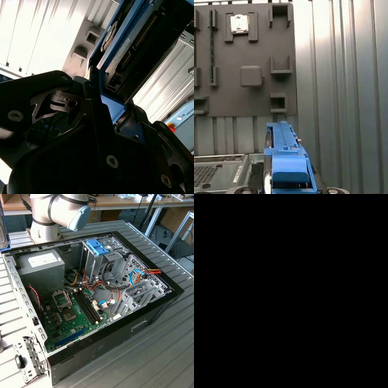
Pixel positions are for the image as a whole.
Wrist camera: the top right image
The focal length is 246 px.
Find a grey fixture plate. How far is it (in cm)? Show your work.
Position in the image: (240, 59)
Opposite edges: (239, 4), (243, 116)
Span in pixels = √((243 − 239)² + (116 − 4)²) = 112 px
True span ≈ 21.7 cm
Distance = focal length × true span / span in pixels = 246 × 21.7 / 112 = 47.7 cm
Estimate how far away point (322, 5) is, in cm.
48.4
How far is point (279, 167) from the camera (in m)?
0.115
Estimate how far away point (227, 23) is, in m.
0.471
